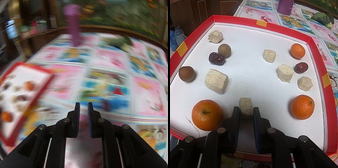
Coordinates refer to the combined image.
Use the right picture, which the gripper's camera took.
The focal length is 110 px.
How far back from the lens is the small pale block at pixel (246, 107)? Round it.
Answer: That's 12 centimetres.
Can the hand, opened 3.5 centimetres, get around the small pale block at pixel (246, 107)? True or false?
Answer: True.
